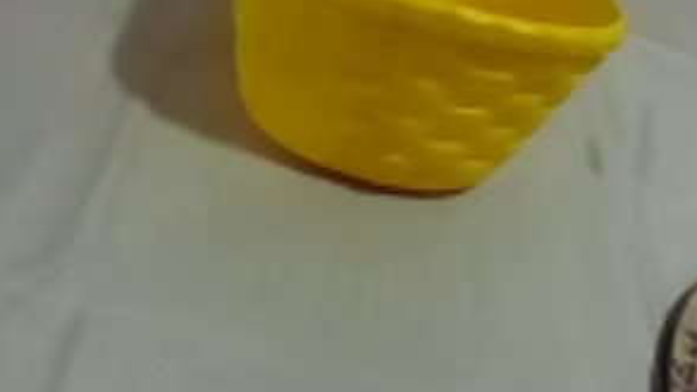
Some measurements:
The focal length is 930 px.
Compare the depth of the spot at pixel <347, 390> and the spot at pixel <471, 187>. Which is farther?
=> That's the spot at pixel <471, 187>.
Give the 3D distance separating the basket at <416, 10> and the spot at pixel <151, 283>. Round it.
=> roughly 6 inches
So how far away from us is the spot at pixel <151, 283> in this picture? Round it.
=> Depth: 15 inches.
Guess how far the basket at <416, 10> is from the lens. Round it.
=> Roughly 15 inches.
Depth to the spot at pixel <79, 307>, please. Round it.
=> Depth: 14 inches.
